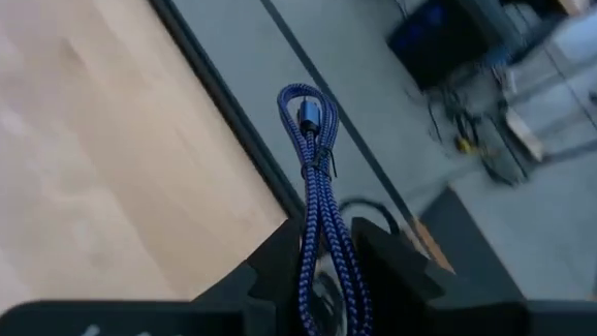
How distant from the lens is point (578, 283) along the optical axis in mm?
2305

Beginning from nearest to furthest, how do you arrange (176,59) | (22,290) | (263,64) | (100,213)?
(22,290), (100,213), (176,59), (263,64)

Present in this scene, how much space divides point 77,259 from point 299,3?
2.001 m

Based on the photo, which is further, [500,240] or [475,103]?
[475,103]

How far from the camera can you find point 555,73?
3.000 meters

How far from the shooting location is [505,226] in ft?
6.940

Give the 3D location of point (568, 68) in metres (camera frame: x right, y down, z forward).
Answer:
(2.391, -0.878, 3.012)

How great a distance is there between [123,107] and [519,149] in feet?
8.105

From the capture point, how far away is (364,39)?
217.2cm

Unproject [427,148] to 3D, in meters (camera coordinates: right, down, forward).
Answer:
(0.774, -0.118, 2.040)

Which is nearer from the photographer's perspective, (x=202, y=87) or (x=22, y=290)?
(x=22, y=290)

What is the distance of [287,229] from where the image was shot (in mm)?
96

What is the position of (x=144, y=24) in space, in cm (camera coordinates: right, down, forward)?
(-19.5, -18.1, 41.8)

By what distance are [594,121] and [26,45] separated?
379.9 centimetres

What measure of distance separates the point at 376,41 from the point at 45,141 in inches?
87.48

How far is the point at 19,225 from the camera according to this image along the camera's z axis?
11.11 inches

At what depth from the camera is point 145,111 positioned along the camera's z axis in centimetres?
37.9

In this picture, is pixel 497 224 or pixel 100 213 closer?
pixel 100 213

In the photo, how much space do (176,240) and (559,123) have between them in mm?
3029

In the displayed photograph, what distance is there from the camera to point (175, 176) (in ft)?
1.210

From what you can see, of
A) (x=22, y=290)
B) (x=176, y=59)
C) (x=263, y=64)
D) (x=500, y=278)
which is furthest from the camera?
(x=500, y=278)

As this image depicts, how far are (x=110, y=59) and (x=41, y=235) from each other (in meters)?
0.206

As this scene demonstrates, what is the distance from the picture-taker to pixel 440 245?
1.772 m
